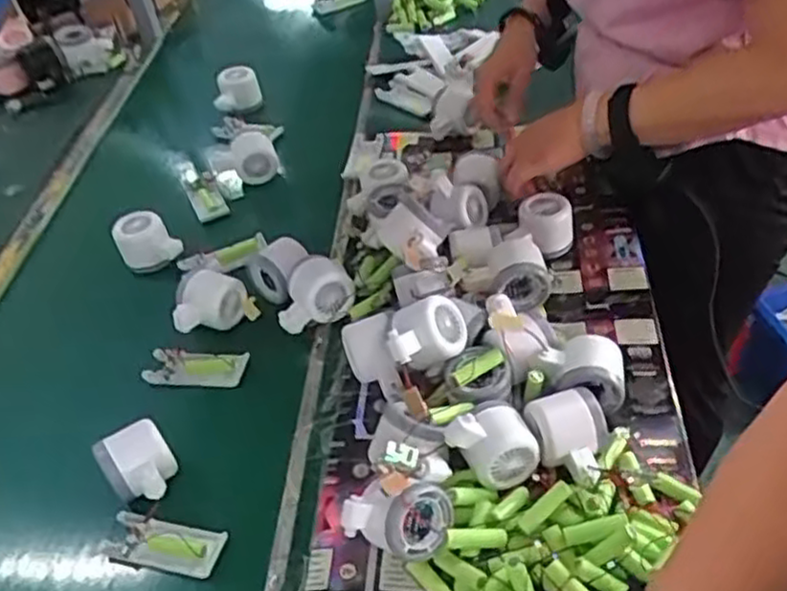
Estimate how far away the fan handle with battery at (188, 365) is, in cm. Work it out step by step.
Edge pixels: (142, 371), (242, 377)
True size ≈ 10.4 cm
Size in pixels = √((242 − 142)² + (377 − 371)²) = 100 px
Focal length ≈ 750 px
Depth = focal length × true size ÷ size in pixels = 750 × 10.4 ÷ 100 = 78.0 cm
